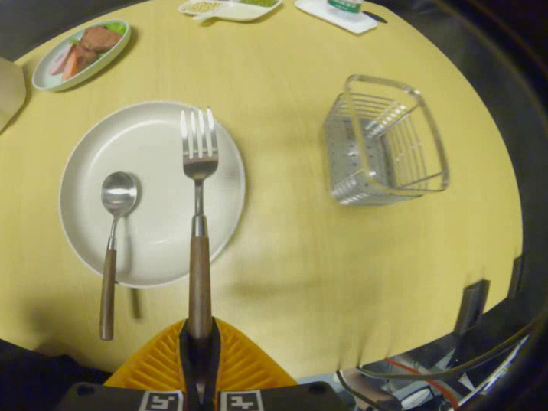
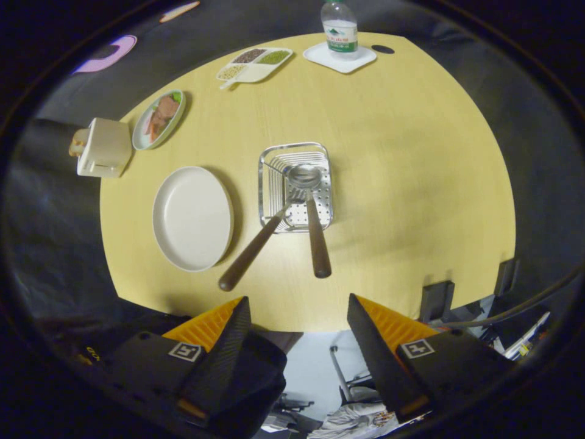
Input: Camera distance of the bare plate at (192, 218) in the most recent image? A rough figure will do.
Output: 0.35 meters, roughly.
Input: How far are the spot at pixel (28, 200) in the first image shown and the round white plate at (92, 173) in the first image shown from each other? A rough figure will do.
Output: About 0.13 meters.
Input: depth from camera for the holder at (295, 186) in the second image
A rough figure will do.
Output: Depth: 0.28 meters.
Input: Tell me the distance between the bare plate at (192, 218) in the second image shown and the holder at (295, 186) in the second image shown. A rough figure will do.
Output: About 0.21 meters, straight-line.
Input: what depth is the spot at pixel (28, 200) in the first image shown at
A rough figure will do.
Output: 0.22 meters, roughly.
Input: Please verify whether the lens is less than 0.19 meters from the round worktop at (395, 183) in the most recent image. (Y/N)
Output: N
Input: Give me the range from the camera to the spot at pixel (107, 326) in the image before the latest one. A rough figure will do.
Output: 0.16 meters from the camera.
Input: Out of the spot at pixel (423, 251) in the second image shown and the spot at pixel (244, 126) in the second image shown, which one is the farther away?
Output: The spot at pixel (244, 126) in the second image shown is further away.
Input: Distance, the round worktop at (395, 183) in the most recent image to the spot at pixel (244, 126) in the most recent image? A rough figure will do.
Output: ~0.29 meters
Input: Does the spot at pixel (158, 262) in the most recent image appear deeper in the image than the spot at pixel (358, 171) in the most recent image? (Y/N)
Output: Y
